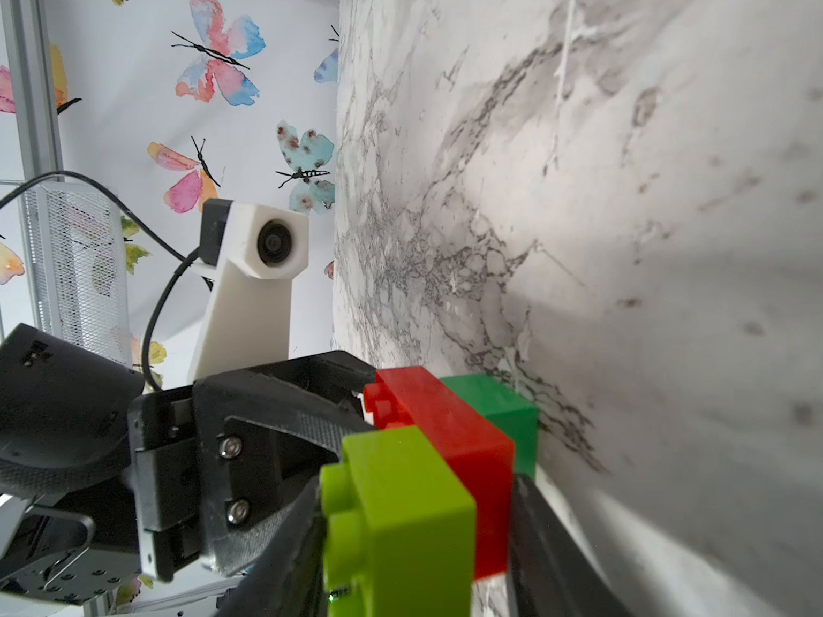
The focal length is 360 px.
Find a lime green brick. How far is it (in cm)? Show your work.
Location: (399, 508)
Edges: (328, 521), (475, 521)
Apparent size = 475 - 328 = 147 px
True size: about 2.7 cm
Depth = focal length * true size / apparent size = 360 * 2.7 / 147 = 6.6 cm
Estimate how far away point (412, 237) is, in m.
0.22
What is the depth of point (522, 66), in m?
0.11
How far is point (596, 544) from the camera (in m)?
0.09
